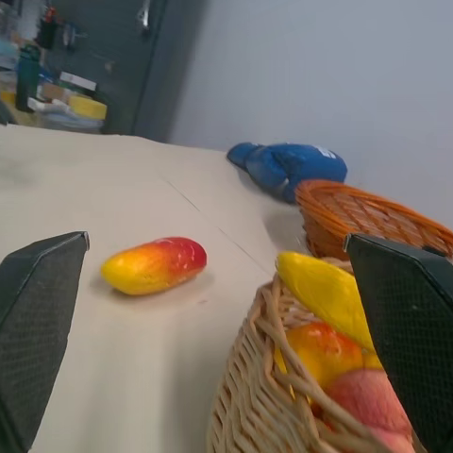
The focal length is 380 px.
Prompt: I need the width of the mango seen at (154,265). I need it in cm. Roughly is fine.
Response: The mango seen at (154,265): about 5 cm.

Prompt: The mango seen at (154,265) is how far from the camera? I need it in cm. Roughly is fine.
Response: I'd estimate 33 cm.

